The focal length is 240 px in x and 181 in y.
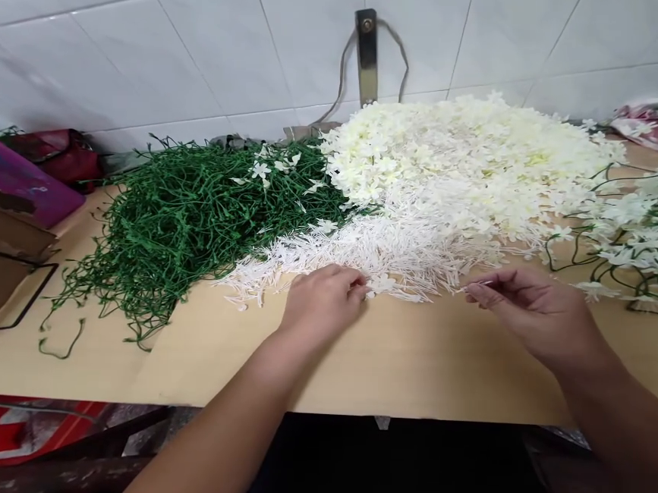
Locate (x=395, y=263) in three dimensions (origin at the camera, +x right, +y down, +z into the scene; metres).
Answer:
(0.087, 0.029, 0.305)

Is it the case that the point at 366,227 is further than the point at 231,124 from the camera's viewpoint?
No

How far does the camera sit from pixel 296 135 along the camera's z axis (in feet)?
1.65

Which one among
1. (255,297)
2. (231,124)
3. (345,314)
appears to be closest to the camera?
(345,314)

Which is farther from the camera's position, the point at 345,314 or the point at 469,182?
the point at 469,182

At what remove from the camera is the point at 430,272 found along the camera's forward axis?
0.29 metres

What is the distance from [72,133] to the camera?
0.57m

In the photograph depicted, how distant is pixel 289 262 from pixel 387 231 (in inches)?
5.84

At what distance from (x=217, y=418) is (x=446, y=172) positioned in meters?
0.45

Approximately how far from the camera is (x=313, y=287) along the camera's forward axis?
0.23 m

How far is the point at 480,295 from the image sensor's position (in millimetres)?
197

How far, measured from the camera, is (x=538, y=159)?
0.37 meters

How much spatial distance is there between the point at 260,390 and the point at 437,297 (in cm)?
21.5

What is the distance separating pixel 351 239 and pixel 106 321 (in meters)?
0.40

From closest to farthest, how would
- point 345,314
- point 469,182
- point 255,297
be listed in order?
point 345,314, point 255,297, point 469,182

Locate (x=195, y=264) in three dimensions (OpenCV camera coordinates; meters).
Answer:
(-0.195, 0.037, 0.357)

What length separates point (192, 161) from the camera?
1.244 feet

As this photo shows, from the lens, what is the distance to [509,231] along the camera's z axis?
0.32 meters

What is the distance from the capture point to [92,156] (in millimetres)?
600

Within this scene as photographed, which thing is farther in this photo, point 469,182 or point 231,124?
point 231,124

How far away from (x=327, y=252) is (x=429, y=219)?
0.489 feet

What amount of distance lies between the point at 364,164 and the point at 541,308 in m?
0.31

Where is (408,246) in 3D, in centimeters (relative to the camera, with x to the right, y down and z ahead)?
(10.4, 0.0, 30.5)
